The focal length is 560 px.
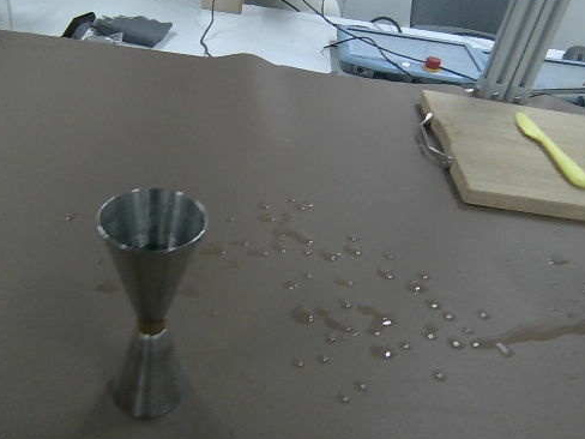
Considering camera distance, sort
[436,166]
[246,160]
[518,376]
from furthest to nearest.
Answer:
1. [436,166]
2. [246,160]
3. [518,376]

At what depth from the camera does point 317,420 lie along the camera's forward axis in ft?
1.019

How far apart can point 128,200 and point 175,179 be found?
9.40 inches

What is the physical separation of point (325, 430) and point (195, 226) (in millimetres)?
141

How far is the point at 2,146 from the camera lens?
484 mm

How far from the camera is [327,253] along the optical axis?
1.435 feet

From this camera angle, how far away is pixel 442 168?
585 mm

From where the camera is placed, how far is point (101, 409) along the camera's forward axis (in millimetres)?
293

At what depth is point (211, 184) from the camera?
49.0cm

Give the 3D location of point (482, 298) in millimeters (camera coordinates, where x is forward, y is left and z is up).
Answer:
(423, -143, -59)

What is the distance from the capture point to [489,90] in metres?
0.753

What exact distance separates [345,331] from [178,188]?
19.8 cm

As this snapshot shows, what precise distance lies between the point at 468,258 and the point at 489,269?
0.019 metres

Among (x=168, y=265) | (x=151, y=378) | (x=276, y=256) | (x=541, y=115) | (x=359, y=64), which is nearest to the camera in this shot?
(x=168, y=265)

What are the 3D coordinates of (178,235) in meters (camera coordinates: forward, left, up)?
(0.258, 0.053, -0.008)

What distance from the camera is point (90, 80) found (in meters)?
0.622

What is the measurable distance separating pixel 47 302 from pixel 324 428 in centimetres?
18.8

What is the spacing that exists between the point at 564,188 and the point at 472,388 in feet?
0.949

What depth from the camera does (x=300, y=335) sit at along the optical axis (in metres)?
0.361

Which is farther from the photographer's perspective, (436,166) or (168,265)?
(436,166)

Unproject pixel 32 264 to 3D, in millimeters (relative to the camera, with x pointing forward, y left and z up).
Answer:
(373, 176, -31)

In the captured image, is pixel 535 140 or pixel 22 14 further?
pixel 22 14

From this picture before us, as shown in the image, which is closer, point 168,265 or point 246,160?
point 168,265
